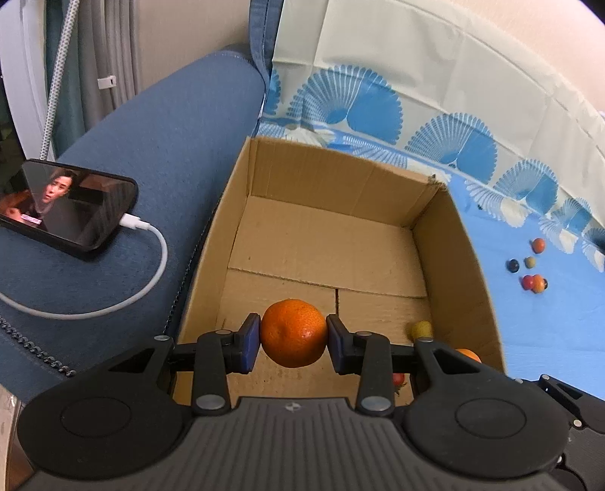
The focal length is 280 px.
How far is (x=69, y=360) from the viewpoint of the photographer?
12.9 cm

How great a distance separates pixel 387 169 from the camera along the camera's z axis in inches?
13.79

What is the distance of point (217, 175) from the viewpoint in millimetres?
322

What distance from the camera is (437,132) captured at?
56.3 cm

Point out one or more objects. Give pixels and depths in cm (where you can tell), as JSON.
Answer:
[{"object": "open cardboard box", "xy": [435, 212], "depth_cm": 36.9}, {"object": "phone", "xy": [64, 208], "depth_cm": 16.1}, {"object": "white cable", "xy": [118, 306]}, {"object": "orange mandarin", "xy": [293, 332], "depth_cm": 12.4}]

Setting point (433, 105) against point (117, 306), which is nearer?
point (117, 306)

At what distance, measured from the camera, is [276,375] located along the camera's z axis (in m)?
0.260

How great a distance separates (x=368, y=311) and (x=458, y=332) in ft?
0.375

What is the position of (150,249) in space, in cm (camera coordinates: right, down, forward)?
(-10.9, -0.3, 19.2)

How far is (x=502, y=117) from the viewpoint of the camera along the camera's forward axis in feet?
1.650

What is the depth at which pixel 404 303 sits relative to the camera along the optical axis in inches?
13.53

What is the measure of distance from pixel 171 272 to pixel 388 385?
212 mm

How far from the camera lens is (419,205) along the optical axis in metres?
0.389

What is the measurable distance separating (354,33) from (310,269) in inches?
19.52

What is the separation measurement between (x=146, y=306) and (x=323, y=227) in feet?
0.867

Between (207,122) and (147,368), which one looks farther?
(207,122)

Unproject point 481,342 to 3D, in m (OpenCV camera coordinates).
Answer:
(0.192, 0.093, 0.234)

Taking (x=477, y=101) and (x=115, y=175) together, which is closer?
(x=115, y=175)
